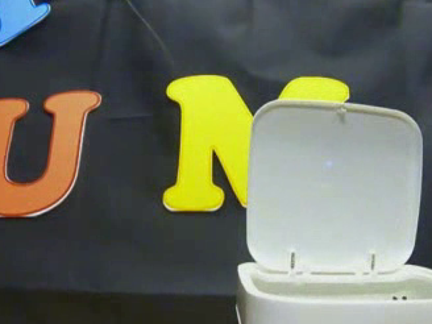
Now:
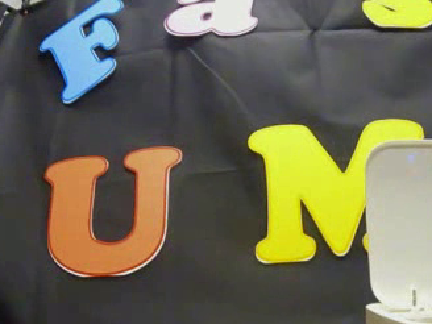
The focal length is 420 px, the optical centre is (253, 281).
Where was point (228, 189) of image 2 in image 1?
[143, 135]
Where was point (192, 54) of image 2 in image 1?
[127, 2]
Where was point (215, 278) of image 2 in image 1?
[121, 223]
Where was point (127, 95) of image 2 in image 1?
[56, 40]
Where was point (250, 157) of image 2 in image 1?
[168, 105]
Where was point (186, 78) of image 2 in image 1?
[116, 25]
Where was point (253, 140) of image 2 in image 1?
[172, 88]
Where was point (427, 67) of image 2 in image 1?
[366, 30]
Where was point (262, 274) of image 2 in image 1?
[168, 221]
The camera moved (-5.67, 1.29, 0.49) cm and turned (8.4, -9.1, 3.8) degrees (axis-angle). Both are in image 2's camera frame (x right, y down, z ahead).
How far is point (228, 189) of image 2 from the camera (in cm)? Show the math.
Match in image 1: (143, 135)
Lens distortion: too large to triangulate
Estimated depth ≈ 76.3 cm
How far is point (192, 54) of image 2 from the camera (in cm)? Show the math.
Match in image 1: (127, 2)
Lens distortion: too large to triangulate
Estimated depth ≈ 78.3 cm
